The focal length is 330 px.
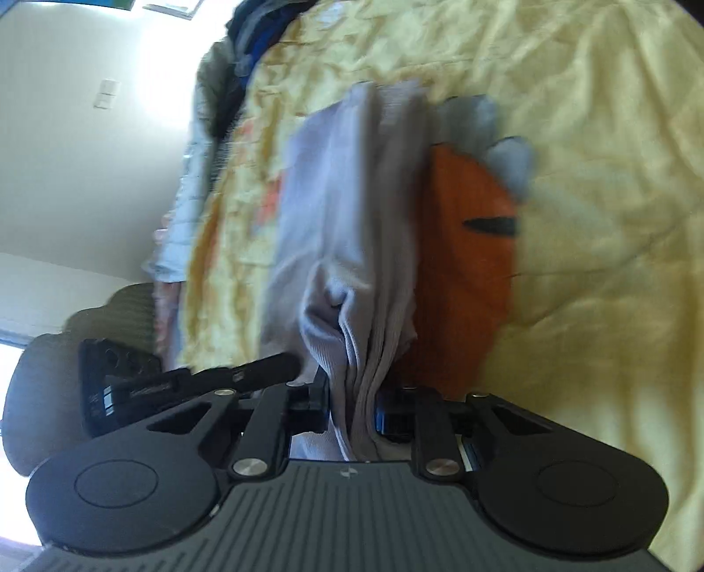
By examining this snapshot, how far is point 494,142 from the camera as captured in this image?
0.137m

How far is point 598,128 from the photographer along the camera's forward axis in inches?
3.63

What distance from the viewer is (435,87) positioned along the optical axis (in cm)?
17.0

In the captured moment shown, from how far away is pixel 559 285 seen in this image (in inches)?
4.25

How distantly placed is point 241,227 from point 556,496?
0.426 m

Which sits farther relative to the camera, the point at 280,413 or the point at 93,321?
the point at 93,321

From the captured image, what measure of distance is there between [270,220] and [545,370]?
312 millimetres

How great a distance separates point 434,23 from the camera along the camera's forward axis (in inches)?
6.91

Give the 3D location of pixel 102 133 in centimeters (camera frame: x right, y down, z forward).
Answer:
(-144.5, -95.7, 135.6)

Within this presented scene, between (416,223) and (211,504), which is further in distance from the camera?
(416,223)

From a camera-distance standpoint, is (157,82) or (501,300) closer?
(501,300)

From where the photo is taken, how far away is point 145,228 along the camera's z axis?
1.822 meters

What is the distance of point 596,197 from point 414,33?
19.9 cm

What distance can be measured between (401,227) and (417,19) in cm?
20.8

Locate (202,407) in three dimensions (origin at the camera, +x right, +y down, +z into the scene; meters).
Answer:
(-0.039, 0.030, 0.079)

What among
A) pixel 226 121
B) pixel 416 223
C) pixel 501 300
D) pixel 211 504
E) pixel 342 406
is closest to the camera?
pixel 211 504

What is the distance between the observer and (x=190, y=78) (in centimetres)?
142.7

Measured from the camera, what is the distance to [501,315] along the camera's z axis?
128mm

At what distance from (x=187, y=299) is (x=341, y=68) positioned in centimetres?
52.6

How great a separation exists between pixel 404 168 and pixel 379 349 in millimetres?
79

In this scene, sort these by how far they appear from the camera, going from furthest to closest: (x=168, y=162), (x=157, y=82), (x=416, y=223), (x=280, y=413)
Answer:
(x=168, y=162)
(x=157, y=82)
(x=416, y=223)
(x=280, y=413)

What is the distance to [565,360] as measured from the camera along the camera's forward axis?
102 mm

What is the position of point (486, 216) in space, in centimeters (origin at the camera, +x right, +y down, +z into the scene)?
(6.4, -3.6, 13.8)
